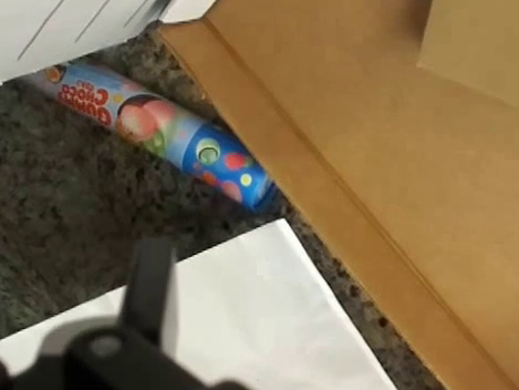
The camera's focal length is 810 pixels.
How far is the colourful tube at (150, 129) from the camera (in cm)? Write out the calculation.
Physical size ≈ 3.2 cm
Endpoints: (141, 146), (167, 100)
Size in the image = √((167 - 141)² + (146 - 100)²) = 53 px
Depth = focal length × physical size / size in the image = 810 × 3.2 / 53 = 48.9 cm
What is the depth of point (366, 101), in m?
0.439
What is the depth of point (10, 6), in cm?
34.5
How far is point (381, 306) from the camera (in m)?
0.438
